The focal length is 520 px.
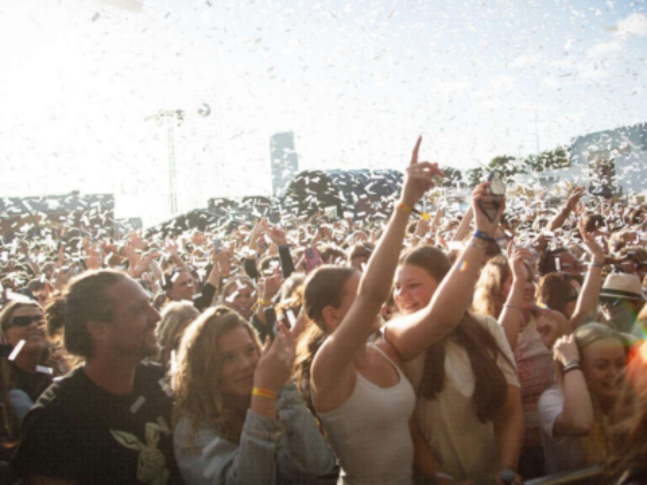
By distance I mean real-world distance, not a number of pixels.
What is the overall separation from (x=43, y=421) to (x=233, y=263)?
5.47 m

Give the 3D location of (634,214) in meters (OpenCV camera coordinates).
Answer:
(6.68, -0.59, 10.82)

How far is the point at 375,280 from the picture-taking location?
6.40 feet

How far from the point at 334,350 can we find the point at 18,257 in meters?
13.0

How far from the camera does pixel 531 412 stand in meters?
3.14

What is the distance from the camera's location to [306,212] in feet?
71.4

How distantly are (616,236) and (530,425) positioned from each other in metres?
5.76

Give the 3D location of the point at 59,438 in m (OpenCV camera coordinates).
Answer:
(-1.08, 0.81, 2.23)

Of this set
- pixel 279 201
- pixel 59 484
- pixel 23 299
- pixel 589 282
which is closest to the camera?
pixel 59 484

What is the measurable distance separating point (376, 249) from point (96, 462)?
149 cm

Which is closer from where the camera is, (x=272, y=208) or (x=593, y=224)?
(x=593, y=224)

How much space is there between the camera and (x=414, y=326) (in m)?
2.34

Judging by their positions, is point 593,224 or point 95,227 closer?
point 593,224

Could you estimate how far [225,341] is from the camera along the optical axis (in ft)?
8.87

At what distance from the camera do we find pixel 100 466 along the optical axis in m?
2.28

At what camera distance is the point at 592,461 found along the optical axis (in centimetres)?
255

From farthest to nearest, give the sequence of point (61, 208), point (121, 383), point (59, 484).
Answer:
point (61, 208), point (121, 383), point (59, 484)

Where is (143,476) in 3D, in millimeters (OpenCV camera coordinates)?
(-795, 1038, 2380)

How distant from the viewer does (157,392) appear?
279 centimetres

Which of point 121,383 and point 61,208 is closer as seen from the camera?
point 121,383

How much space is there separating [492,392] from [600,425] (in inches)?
27.5

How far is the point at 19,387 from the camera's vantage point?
3711 millimetres

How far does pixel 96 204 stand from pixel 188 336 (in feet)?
145
